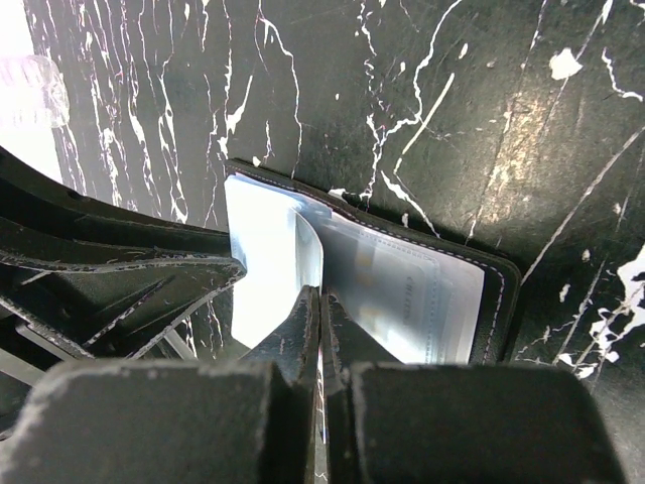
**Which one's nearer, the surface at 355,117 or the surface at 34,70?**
the surface at 355,117

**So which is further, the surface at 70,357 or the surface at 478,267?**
the surface at 70,357

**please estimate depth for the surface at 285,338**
0.095 meters

